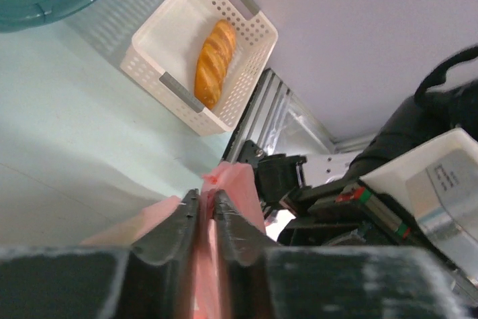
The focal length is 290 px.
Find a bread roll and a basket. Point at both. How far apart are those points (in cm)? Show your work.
Bread roll: pixel (215, 56), depth ≈ 55.8 cm
Basket: pixel (168, 39), depth ≈ 54.4 cm
Gap across the image ≈ 9.4 cm
Depth gap = 55.8 - 54.4 = 1.4 cm
Total distance = sqrt(gap across the image^2 + depth gap^2) = sqrt(9.4^2 + 1.4^2) = 9.5 cm
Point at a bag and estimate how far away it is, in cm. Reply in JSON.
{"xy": [460, 105], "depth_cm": 16.2}
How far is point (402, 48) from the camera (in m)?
0.549
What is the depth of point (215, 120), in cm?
46.3
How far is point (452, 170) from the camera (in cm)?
10.1
